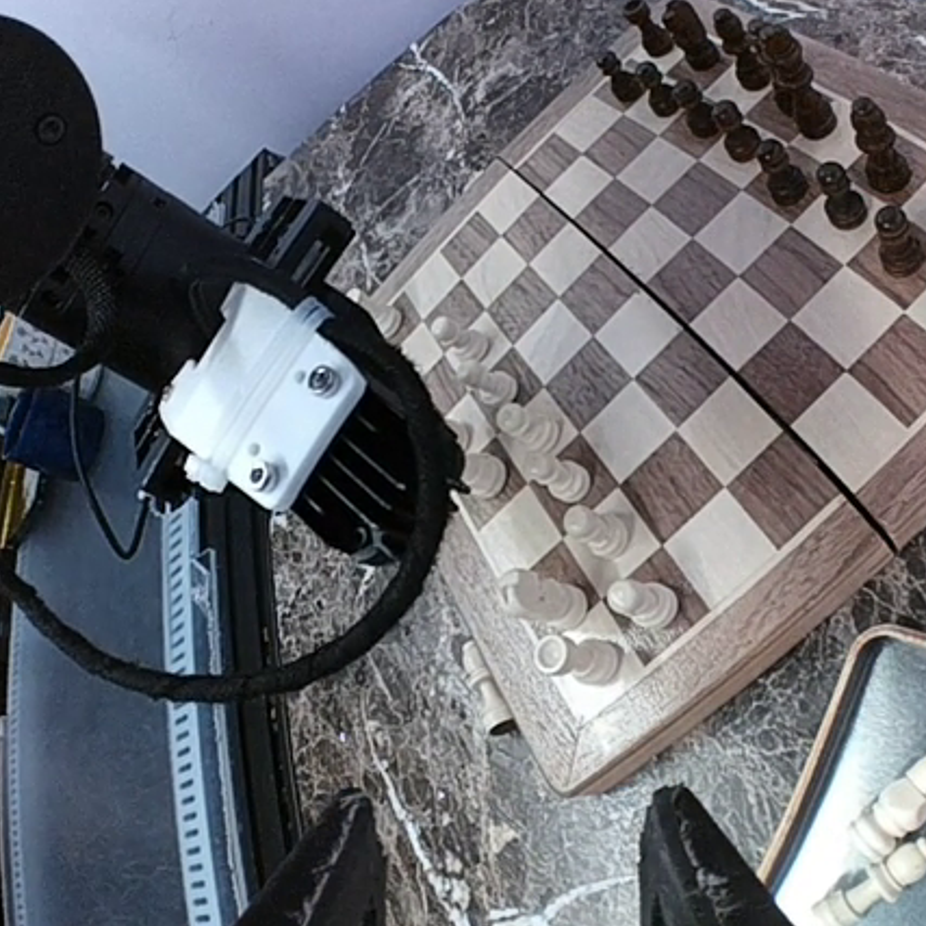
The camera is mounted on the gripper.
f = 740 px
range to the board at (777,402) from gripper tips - 19.0 cm
